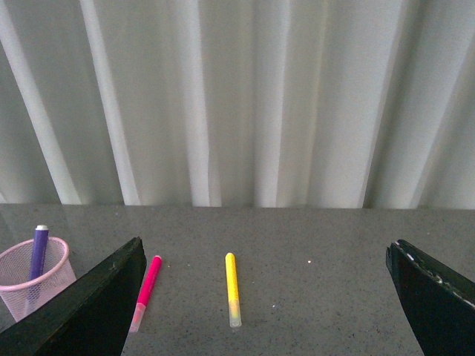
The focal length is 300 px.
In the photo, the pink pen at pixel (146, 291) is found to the left of the gripper.
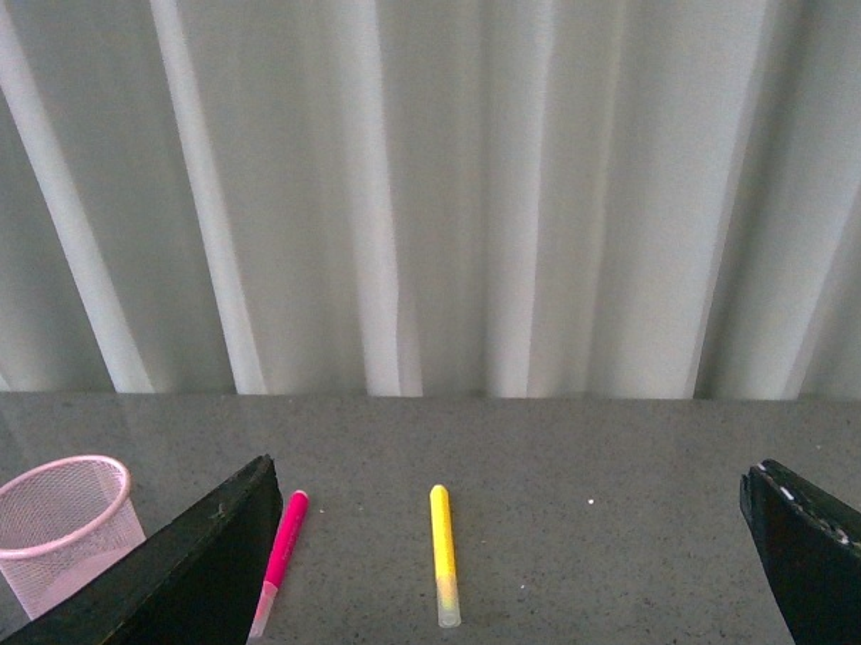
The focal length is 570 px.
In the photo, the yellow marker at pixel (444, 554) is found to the left of the gripper.
